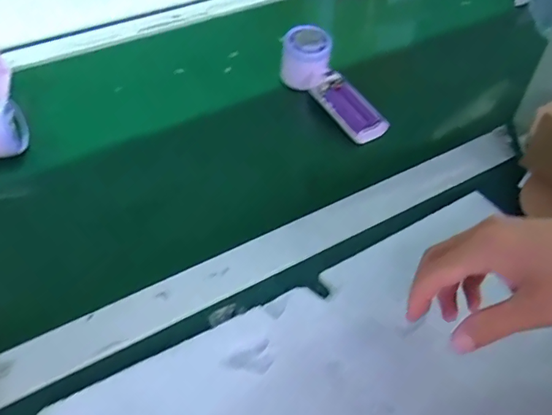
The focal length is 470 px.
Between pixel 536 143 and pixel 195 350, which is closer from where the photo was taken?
pixel 195 350

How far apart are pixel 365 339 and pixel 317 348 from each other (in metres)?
0.037

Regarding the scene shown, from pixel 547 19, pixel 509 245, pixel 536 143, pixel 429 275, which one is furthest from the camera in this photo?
pixel 547 19

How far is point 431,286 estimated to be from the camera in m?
0.301

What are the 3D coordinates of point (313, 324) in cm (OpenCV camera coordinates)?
(2.8, 8.8, 35.2)

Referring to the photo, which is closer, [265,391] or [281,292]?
[265,391]

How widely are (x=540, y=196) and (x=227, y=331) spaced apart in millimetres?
331

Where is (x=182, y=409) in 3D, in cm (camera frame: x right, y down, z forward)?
(-6.3, 13.5, 31.2)

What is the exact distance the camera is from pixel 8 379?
0.336 meters

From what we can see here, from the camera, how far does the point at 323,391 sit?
1.062 feet

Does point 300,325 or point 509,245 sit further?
point 300,325

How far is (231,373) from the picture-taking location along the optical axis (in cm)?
32.9

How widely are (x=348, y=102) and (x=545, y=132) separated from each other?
0.647ft

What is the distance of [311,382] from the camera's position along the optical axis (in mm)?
327

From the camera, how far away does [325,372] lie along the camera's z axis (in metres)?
0.331

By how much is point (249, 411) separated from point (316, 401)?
46 mm

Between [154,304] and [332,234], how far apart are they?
17.3cm

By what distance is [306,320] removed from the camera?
1.160ft

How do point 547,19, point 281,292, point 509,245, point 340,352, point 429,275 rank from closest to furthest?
point 509,245 < point 429,275 < point 340,352 < point 281,292 < point 547,19

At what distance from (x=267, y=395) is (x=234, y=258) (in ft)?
0.411

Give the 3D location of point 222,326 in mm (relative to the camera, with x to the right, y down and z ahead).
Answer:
(-40, 90, 354)

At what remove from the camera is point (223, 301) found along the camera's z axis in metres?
0.377

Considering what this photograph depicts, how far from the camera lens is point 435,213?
412mm
